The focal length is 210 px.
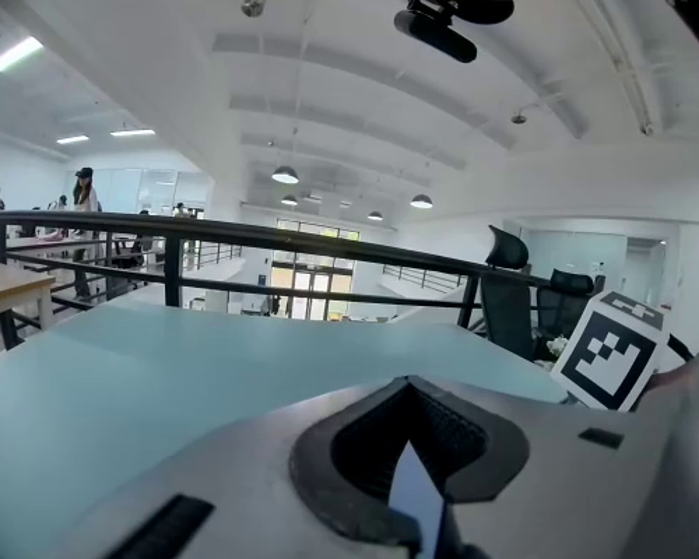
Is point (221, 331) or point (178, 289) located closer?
point (221, 331)

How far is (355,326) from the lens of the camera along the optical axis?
681 millimetres

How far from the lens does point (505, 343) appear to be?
69.6cm

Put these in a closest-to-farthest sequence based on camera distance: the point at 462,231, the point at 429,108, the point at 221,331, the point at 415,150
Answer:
the point at 221,331, the point at 429,108, the point at 415,150, the point at 462,231

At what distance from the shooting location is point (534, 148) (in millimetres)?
3091

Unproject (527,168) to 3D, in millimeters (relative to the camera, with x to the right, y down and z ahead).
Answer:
(3942, -2446, 3368)

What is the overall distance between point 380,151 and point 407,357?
5791mm

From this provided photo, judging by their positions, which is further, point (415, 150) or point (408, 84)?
point (415, 150)

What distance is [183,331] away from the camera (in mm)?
425

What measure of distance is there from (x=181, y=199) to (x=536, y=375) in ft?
22.11

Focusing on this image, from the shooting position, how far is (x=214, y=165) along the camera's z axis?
400.1cm

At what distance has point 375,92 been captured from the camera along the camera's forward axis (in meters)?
3.00

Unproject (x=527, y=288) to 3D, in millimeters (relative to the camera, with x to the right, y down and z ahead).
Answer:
(973, 59, 925)

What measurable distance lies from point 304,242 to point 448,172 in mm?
6162

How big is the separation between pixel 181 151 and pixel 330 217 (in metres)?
4.94

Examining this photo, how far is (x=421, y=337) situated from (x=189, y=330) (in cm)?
66.3

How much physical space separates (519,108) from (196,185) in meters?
7.07

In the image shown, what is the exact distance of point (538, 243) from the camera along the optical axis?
427.4cm

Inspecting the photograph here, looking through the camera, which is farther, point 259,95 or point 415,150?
point 415,150

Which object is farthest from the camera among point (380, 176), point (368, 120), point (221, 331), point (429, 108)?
point (380, 176)

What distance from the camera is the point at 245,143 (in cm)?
491.6

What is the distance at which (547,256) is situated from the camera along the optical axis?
405.1 centimetres

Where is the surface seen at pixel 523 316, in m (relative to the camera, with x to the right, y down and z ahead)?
(0.848, 0.191, 0.831)
